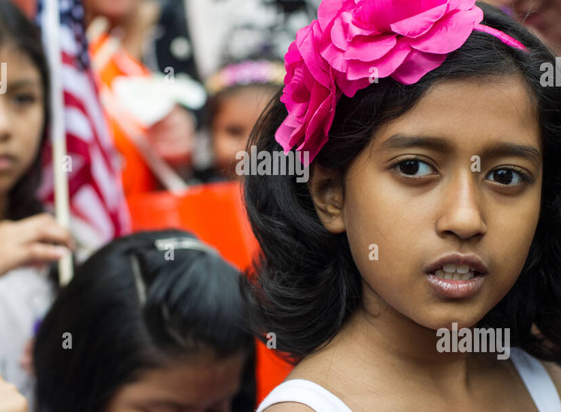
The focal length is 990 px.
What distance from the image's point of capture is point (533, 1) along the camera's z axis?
2837 mm

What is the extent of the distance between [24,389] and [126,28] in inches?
89.0

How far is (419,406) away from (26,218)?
1771mm

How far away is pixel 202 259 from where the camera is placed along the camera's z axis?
8.78ft

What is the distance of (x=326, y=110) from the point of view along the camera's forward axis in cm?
172

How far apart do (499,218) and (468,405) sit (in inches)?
16.3

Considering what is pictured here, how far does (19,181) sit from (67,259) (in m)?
0.43

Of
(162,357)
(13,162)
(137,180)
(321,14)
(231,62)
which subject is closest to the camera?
(321,14)

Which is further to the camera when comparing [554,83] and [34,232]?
[34,232]

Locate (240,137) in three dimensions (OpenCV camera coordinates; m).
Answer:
(-0.19, -0.33, 4.76)

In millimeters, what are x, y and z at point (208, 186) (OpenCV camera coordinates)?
(-262, -70, 3621)

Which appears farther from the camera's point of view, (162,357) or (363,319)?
(162,357)

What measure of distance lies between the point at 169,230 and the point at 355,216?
128 centimetres

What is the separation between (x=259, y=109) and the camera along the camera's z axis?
4230 millimetres

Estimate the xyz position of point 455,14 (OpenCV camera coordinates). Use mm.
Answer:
(298, -327, 1696)

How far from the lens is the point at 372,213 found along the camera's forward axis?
65.6 inches

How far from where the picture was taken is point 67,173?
3399 millimetres

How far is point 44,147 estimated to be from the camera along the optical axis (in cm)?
331

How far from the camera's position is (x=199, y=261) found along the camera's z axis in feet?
8.74

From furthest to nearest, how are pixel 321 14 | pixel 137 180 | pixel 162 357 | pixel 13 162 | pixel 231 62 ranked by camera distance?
pixel 231 62 → pixel 137 180 → pixel 13 162 → pixel 162 357 → pixel 321 14

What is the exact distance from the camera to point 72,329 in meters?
2.61

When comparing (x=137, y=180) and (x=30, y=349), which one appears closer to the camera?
(x=30, y=349)

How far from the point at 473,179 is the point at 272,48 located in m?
3.23
